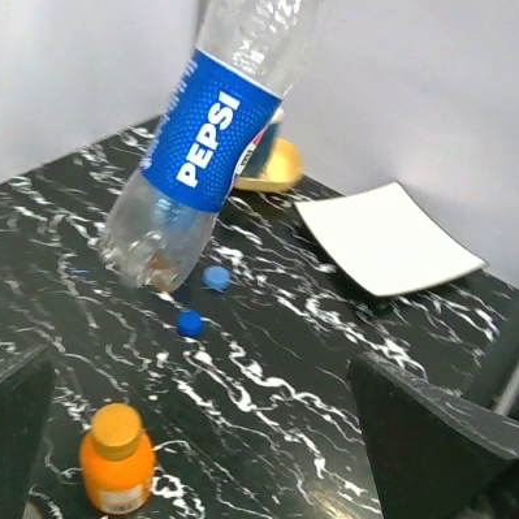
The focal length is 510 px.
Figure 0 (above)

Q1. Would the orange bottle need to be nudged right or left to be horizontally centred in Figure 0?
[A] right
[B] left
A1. [A]

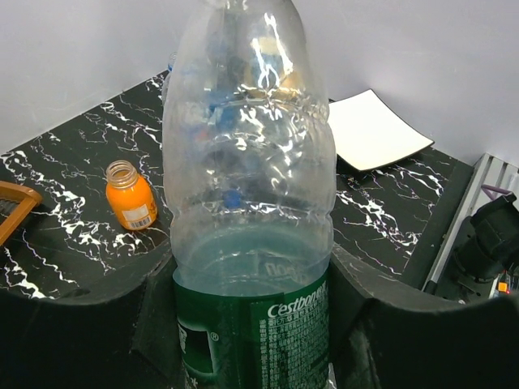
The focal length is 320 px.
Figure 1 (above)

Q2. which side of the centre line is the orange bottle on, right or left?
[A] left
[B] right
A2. [A]

